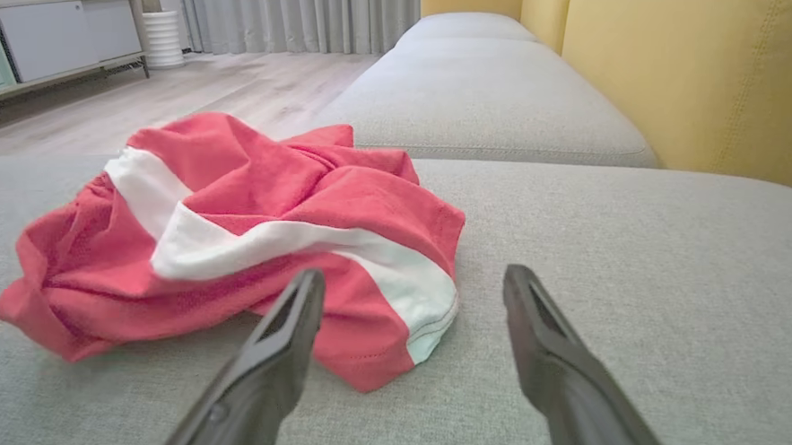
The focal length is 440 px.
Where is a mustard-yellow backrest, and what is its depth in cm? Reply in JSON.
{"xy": [775, 18], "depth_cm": 48.3}
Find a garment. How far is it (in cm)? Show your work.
Position in the image: (221, 208)
Edges: (31, 224), (453, 268)
Span in pixels = √((453 - 31)² + (268 - 224)²) = 424 px
Real span ≈ 21.5 cm
Depth = focal length · real span / span in pixels = 440 · 21.5 / 424 = 22.3 cm
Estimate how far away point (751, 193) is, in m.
0.409
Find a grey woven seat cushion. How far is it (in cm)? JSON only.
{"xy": [783, 336], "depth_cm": 23.6}
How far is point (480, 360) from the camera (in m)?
0.222
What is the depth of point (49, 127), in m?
1.921
